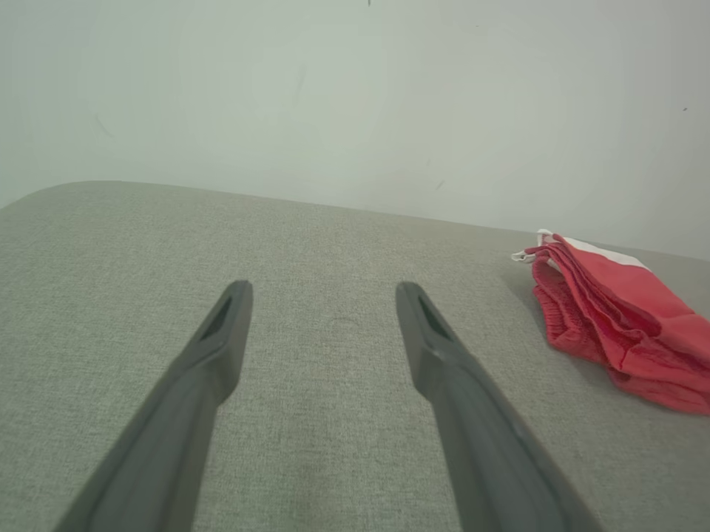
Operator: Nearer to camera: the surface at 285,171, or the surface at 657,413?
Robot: the surface at 657,413
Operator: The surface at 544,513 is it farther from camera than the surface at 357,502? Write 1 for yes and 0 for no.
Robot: 0
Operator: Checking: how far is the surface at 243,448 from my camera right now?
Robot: around 17.8 cm
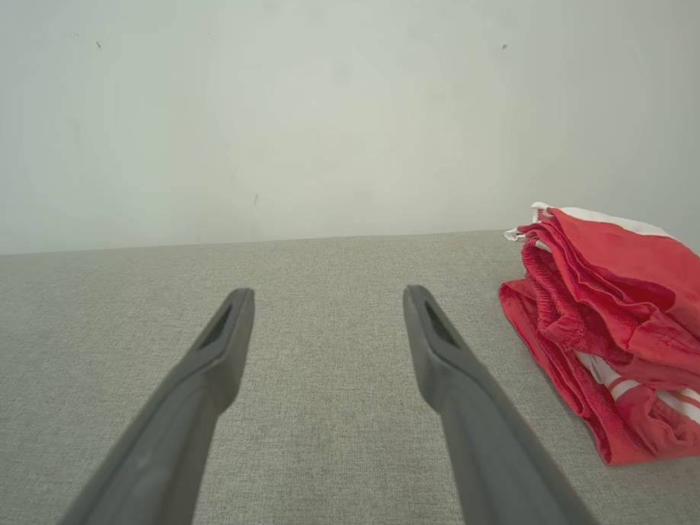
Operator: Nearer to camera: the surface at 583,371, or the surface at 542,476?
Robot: the surface at 542,476
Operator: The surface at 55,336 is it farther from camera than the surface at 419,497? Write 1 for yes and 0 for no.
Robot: 1
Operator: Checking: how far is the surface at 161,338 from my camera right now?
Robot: around 30.3 cm
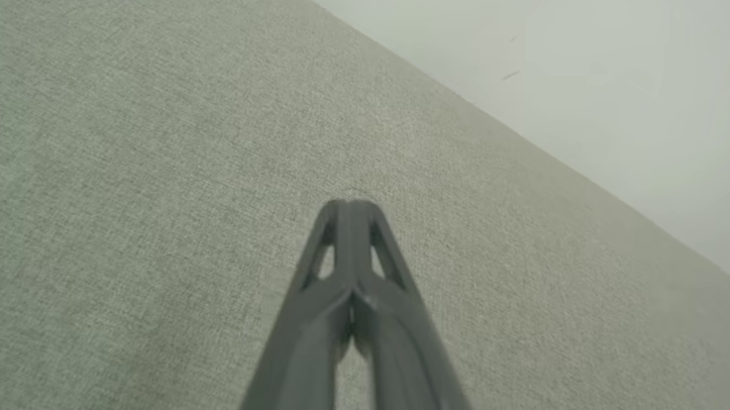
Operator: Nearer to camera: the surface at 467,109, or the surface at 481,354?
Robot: the surface at 481,354
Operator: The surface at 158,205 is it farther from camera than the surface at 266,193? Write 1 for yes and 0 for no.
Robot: 0
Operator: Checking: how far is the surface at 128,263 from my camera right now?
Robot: around 17.0 cm
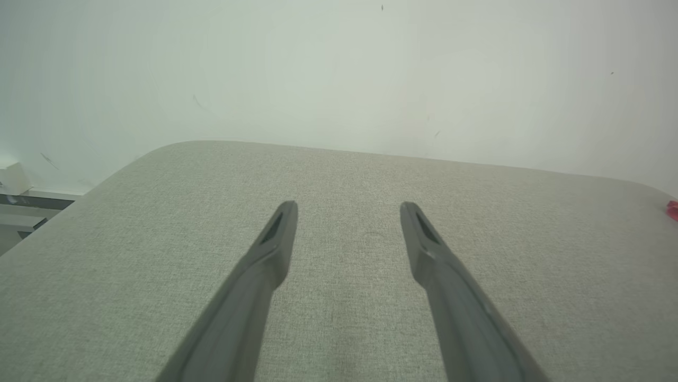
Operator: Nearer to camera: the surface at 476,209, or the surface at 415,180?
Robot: the surface at 476,209
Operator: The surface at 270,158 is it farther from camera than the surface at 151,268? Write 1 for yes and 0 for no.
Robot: 1
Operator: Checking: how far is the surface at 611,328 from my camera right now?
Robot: around 20.9 cm
